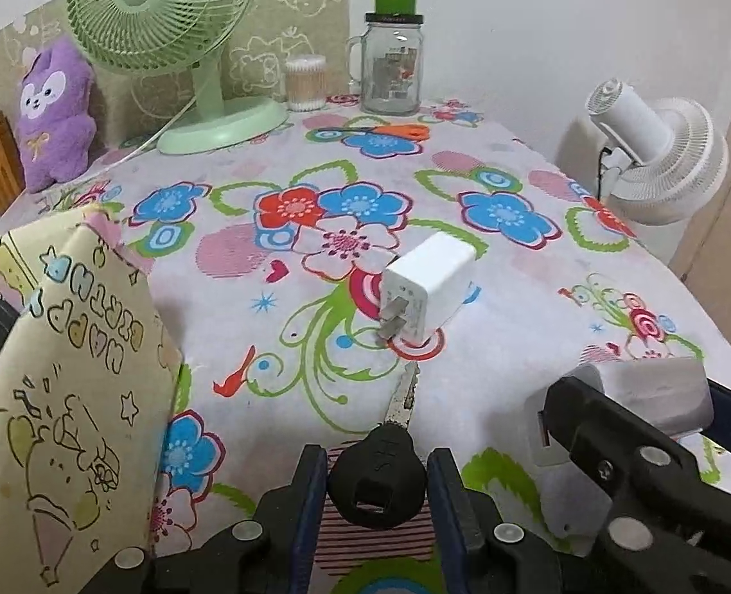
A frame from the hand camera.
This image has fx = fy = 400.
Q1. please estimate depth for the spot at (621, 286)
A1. It's about 9.3 inches away.

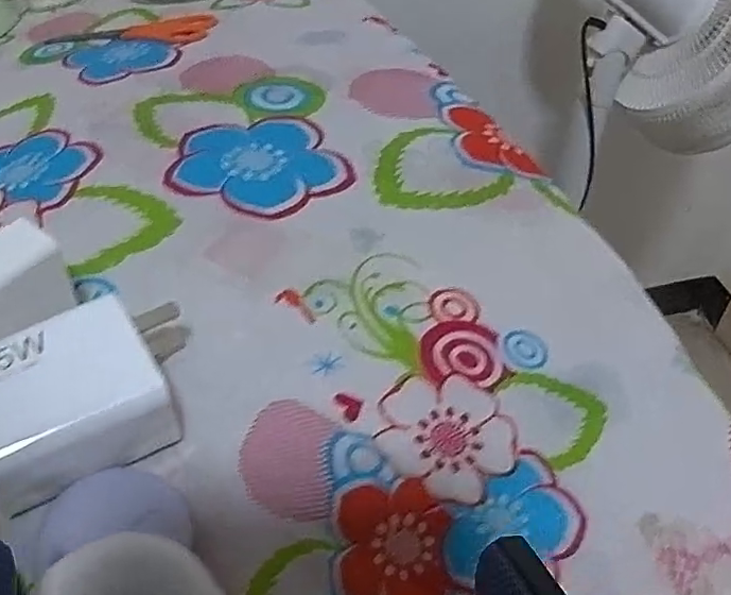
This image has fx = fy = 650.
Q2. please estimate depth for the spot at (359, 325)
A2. It's about 8.3 inches away.

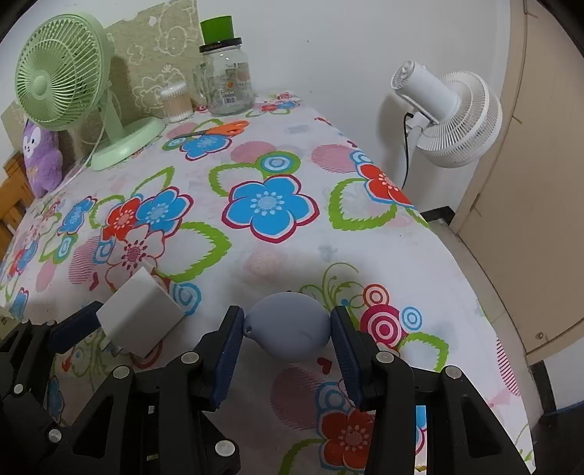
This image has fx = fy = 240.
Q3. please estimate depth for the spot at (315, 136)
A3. It's about 11.3 inches away.

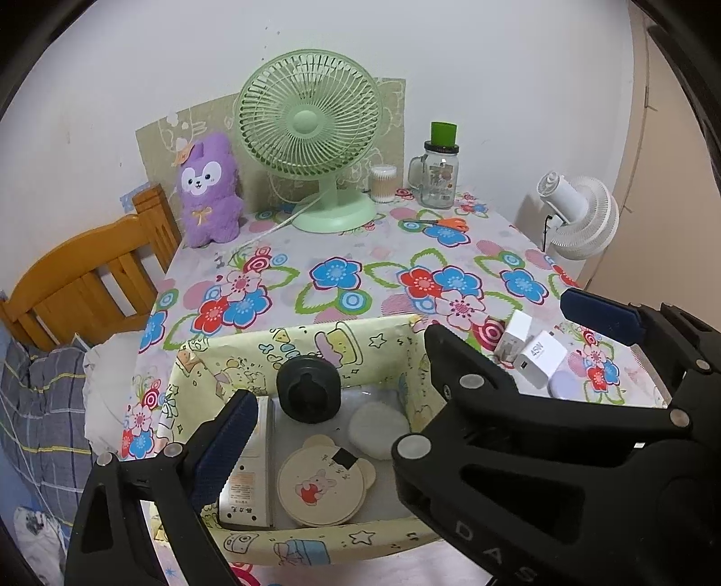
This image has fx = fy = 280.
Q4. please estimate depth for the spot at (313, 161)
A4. It's about 14.2 inches away.

